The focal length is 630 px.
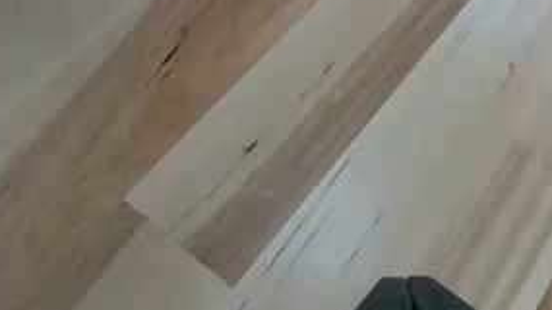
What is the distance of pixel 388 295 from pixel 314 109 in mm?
137

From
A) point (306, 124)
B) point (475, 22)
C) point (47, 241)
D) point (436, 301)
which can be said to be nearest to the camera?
point (436, 301)

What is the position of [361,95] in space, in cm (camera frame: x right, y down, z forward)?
(3.2, -2.2, 23.2)

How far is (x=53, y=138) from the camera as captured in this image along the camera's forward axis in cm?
20.7

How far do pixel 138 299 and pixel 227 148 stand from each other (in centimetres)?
5.7

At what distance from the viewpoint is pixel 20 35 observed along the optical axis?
0.717ft

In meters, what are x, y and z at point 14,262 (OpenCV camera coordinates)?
(-0.075, 0.031, 0.190)

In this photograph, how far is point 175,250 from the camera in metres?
0.20

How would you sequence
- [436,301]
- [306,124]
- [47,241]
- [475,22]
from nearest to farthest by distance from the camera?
[436,301]
[47,241]
[306,124]
[475,22]

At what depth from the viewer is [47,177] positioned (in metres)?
0.20

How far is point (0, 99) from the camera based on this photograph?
20.9 cm

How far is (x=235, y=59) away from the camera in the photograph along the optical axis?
229mm

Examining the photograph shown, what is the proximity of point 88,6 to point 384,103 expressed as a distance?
0.356ft

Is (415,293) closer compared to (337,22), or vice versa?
(415,293)

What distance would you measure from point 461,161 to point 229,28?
0.10 meters

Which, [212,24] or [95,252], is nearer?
[95,252]

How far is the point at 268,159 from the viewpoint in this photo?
216 millimetres

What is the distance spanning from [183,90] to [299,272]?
0.07m

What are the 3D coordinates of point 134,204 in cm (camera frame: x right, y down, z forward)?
(-4.3, 1.6, 20.3)

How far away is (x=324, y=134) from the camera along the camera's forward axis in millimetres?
223

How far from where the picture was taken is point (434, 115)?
0.23 metres

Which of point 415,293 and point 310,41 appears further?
point 310,41

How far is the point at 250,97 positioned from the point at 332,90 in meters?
0.03
